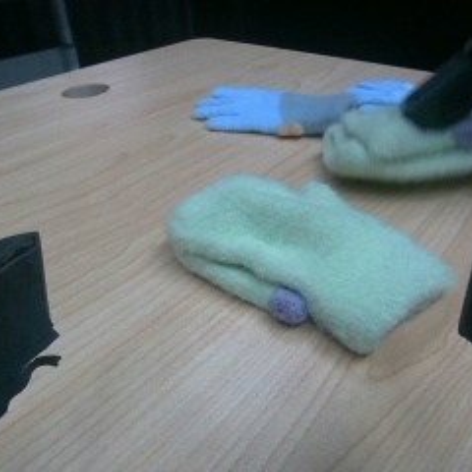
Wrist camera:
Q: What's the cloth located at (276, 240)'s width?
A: roughly 4.2 in
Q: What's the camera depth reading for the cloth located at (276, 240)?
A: About 7.2 in.
